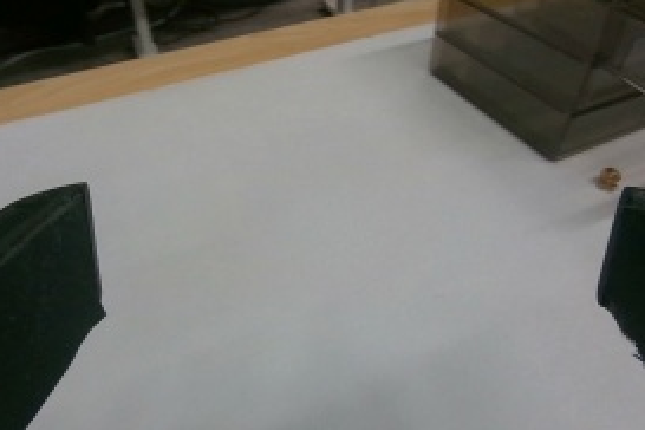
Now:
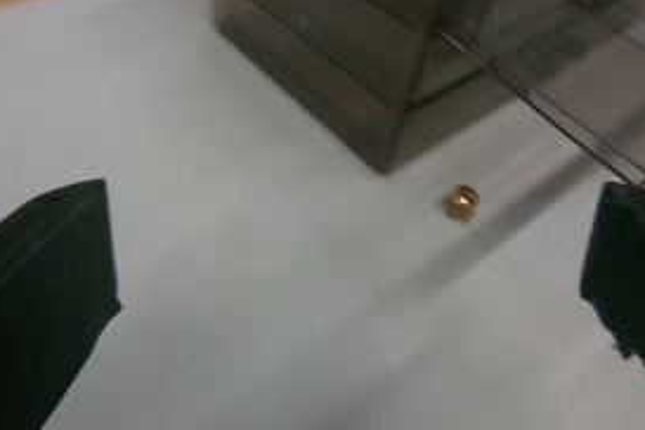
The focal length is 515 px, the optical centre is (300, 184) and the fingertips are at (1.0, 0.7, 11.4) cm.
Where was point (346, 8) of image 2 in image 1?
[535, 54]
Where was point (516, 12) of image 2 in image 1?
out of view
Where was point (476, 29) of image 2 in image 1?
[621, 61]
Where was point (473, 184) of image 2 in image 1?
[618, 171]
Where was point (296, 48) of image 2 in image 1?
[494, 82]
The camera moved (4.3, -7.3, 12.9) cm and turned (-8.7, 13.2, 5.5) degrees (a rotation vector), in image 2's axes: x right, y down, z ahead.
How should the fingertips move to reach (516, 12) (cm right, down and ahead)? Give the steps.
Same point in image 1: out of view, so can't triangulate
Depth ≈ 14.4 cm
Right of the camera = (x - centre x) * depth / focal length = (516 - 300) * 14.4 / 515 = 6.0 cm
Down from the camera = (y - centre y) * depth / focal length = (12 - 184) * 14.4 / 515 = -4.8 cm
From the fingertips = (right, down, depth) - fingertips = (6.0, -4.8, 14.4) - (1.0, 0.7, 11.4) = (5.0, -5.5, 3.0) cm
Between the fingers? no
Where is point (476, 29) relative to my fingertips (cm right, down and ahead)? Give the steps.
Same point in image 1: (621, 61)
Lens distortion: small
With the camera's turn undone = (621, 61) rotated by (8.7, -13.2, -5.5) degrees = (470, -31)
Parallax in y = -31 - 29 = -60 px
Pixels from centre = -31 - 184 = -215 px
Depth = (focal length * move down - pixels from centre * move ahead) / parallax = (515 * (-7.3) - (-215) * 12.9) / (-60) = (-3759.5 - (-2773.5)) / (-60) = -986 / (-60) = 16.4 cm
Right of the camera = (x - centre x) * depth / focal length = (476 - 300) * 16.4 / 515 = 5.6 cm
Down from the camera = (y - centre y) * depth / focal length = (29 - 184) * 16.4 / 515 = -4.9 cm
From the fingertips = (right, down, depth) - fingertips = (5.6, -4.9, 16.4) - (1.0, 0.7, 11.4) = (4.6, -5.6, 5.0) cm
Between the fingers? no
